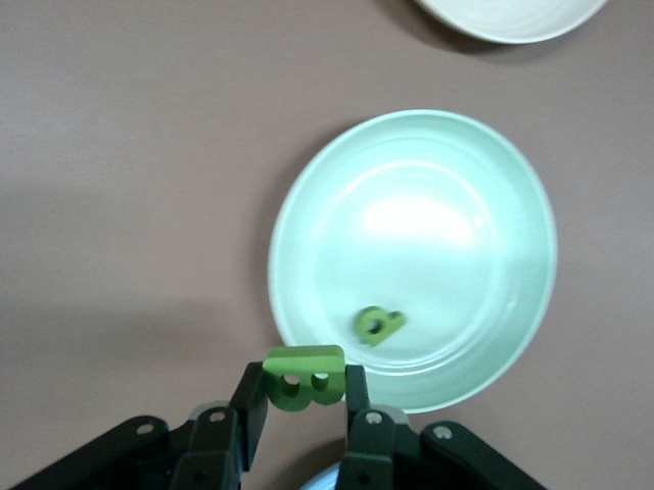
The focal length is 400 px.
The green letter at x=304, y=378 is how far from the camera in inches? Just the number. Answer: 5.9
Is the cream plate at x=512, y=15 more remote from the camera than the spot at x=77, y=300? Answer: Yes.
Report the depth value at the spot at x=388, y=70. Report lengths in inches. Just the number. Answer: 10.3
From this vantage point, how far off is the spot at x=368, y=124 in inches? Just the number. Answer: 9.2
